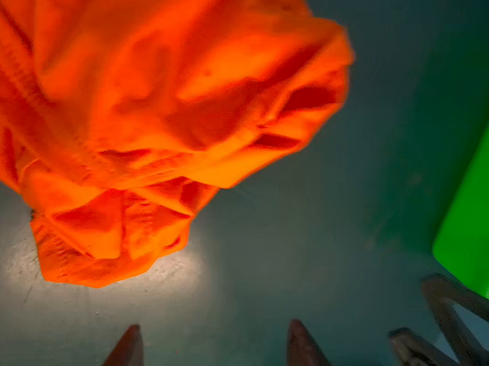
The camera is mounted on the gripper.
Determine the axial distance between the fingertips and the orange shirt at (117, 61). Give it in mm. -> 95 mm
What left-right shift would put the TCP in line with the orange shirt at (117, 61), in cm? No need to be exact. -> left by 5 cm
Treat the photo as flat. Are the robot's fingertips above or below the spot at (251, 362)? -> above
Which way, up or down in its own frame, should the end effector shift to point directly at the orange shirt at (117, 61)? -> up
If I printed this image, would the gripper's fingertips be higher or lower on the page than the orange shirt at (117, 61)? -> lower
